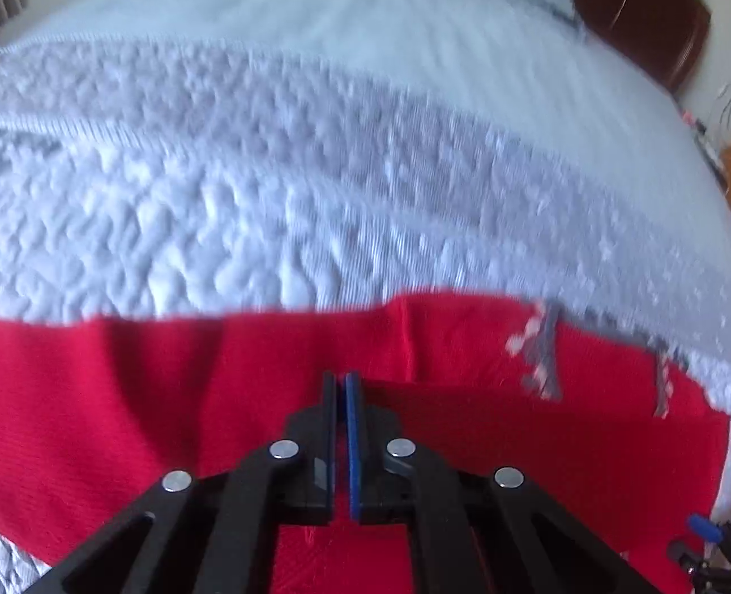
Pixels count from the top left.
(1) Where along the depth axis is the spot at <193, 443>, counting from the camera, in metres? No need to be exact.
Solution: 0.12 m.
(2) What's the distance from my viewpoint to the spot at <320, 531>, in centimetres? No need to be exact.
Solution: 12 cm.
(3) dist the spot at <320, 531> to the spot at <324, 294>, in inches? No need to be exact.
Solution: 4 in.
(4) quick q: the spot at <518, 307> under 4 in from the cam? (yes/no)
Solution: No.
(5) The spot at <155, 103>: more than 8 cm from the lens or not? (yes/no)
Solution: Yes.
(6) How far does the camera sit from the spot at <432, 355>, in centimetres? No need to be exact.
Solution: 18 cm.
